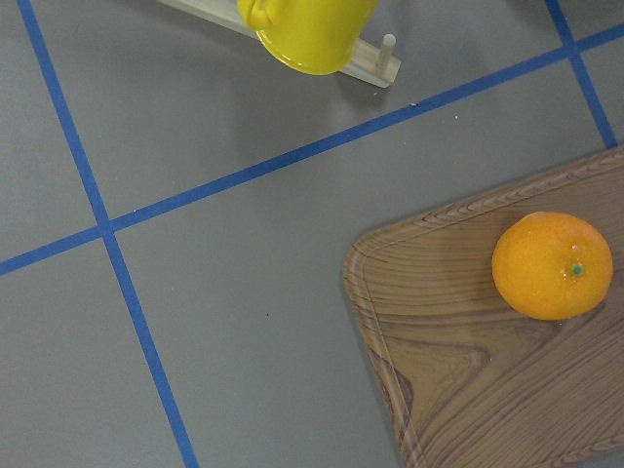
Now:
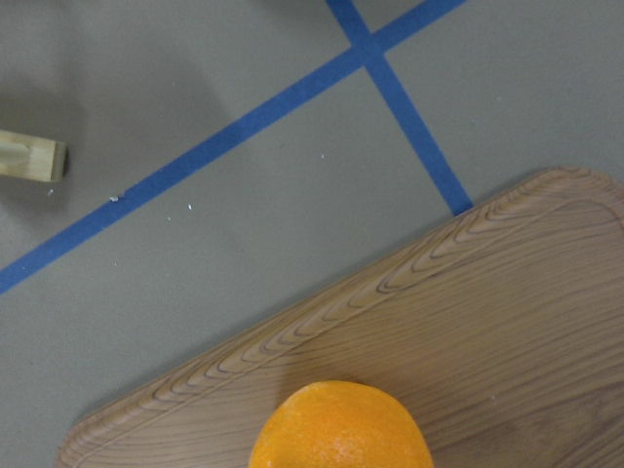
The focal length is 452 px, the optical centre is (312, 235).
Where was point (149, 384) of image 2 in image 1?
[417, 215]
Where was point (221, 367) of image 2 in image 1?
[469, 207]
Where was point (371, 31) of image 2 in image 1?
[575, 40]
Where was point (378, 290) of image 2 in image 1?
[567, 177]
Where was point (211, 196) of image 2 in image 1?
[469, 113]
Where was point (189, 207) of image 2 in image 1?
[456, 117]
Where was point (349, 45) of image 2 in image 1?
[561, 45]
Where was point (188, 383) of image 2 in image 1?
[447, 214]
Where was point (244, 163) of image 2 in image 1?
[492, 98]
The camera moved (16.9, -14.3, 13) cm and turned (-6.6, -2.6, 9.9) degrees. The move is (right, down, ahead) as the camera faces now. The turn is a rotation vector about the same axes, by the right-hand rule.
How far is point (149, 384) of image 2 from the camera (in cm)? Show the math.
Same point in image 1: (417, 215)
Lens distortion: small
Corrected for the turn = (417, 215) rotated by (6.6, 2.6, -9.9) degrees = (431, 142)
Shift in x = 431 - 149 = 282 px
Pixels from centre = 431 - 312 = 119 px
Depth = (focal length * move right - pixels from centre * move ahead) / shift = (452 * 16.9 - 119 * 13) / 282 = (7638.8 - 1547) / 282 = 6091.8 / 282 = 21.6 cm
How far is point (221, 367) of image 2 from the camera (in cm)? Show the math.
Same point in image 1: (469, 207)
Lens distortion: small
Corrected for the turn = (469, 207) rotated by (6.6, 2.6, -9.9) degrees = (483, 124)
Shift in x = 483 - 221 = 262 px
Pixels from centre = 483 - 312 = 171 px
Depth = (focal length * move right - pixels from centre * move ahead) / shift = (452 * 16.9 - 171 * 13) / 262 = (7638.8 - 2223) / 262 = 5415.8 / 262 = 20.7 cm
